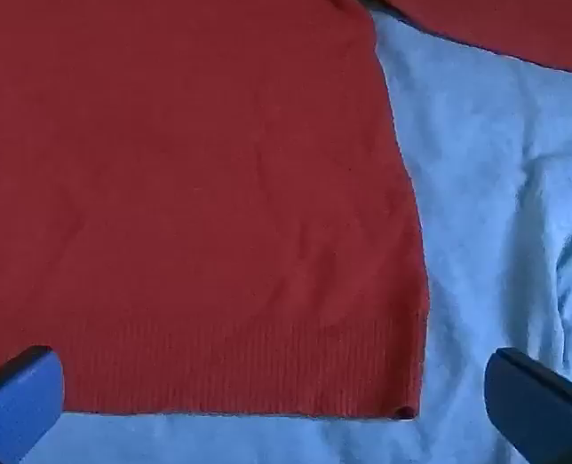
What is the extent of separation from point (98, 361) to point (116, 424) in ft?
0.14

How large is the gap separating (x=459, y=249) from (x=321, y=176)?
107mm

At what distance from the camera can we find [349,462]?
320 mm

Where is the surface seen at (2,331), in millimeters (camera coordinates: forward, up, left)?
(366, -59, 168)

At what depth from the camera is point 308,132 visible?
47.9 cm

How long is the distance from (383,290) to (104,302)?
16.5cm

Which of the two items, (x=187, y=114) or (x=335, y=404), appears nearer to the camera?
(x=335, y=404)

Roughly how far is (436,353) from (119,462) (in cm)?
18.3

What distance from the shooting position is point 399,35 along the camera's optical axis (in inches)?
22.21

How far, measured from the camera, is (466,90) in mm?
517

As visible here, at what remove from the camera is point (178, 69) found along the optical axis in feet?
1.70

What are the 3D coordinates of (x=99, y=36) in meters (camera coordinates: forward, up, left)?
(0.544, 0.170, 0.161)

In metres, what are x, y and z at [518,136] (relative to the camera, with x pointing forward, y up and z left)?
(0.484, 0.073, -0.178)

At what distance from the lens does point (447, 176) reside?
45.2 cm

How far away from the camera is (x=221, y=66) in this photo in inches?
20.60

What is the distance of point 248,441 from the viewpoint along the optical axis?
0.33 metres

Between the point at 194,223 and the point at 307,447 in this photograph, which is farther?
the point at 194,223

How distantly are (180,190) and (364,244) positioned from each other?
0.13 meters

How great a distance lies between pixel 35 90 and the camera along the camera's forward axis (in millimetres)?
499

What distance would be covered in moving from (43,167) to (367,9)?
32.7cm
